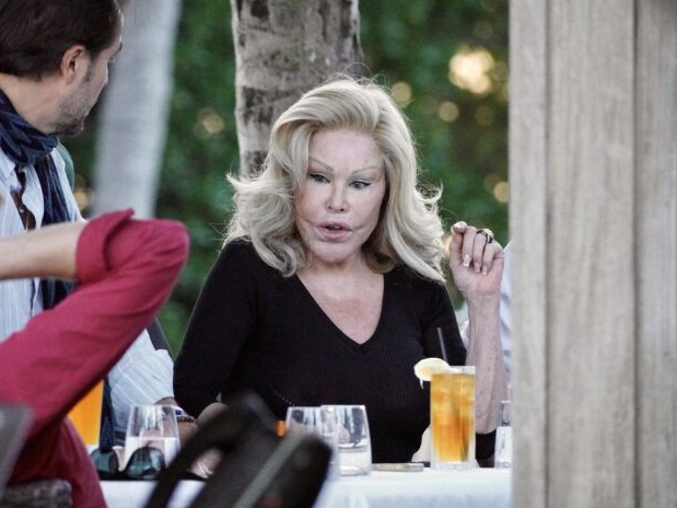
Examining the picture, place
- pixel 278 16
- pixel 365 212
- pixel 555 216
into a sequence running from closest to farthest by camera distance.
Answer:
pixel 555 216 < pixel 365 212 < pixel 278 16

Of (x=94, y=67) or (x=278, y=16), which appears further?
(x=278, y=16)

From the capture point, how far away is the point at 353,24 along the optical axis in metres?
11.0

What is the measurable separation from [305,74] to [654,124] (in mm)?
5911

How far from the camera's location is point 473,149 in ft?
120

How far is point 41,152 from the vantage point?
7894 mm

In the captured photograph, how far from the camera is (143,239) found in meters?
4.93

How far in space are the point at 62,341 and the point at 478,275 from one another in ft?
12.3

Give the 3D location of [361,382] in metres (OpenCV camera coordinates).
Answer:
(0.06, 0.32, 8.16)

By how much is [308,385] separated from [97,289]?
3.31 m

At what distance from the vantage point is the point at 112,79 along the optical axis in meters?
27.4

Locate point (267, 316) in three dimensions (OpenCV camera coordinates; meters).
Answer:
(-0.18, 0.16, 8.33)

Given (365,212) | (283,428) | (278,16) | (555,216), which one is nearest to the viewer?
(555,216)

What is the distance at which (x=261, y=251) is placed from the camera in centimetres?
840

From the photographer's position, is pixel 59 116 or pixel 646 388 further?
pixel 59 116

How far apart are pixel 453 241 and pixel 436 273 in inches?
16.2

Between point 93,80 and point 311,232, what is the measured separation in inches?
29.9

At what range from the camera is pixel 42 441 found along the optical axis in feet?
16.6

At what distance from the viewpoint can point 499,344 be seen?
846 cm

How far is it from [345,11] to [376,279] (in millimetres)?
2323

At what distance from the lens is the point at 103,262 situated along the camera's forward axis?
4.91 metres

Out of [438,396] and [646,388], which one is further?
[438,396]

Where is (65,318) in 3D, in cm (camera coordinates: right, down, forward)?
(-41, 10, 481)
